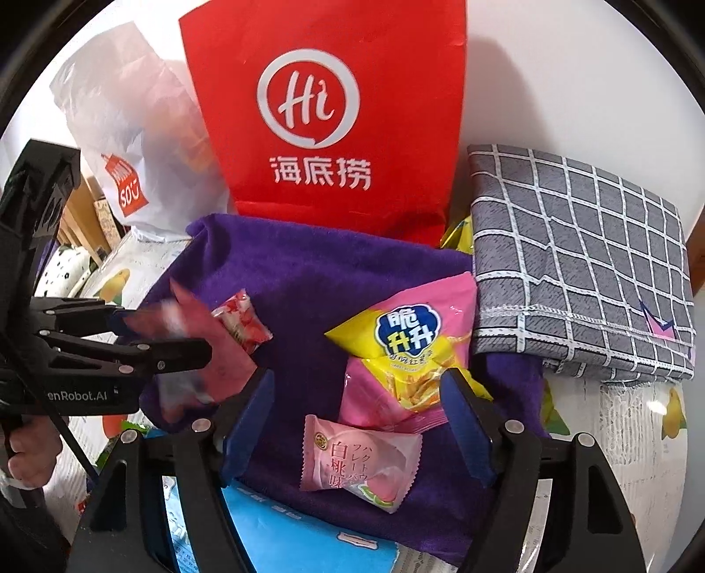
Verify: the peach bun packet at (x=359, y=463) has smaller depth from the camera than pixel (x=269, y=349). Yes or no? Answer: Yes
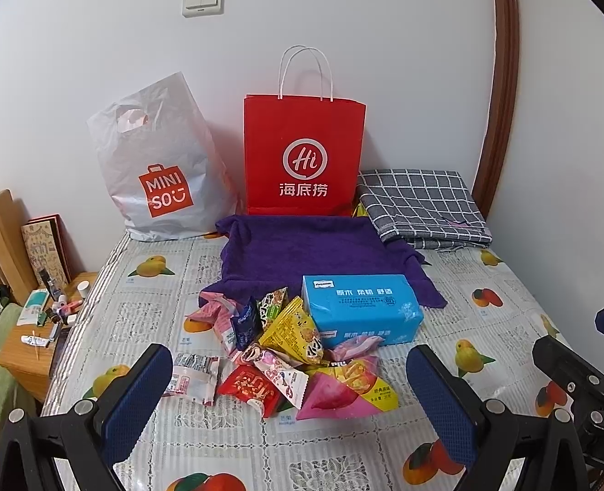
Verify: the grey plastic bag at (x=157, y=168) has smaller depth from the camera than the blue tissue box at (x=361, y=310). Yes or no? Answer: No
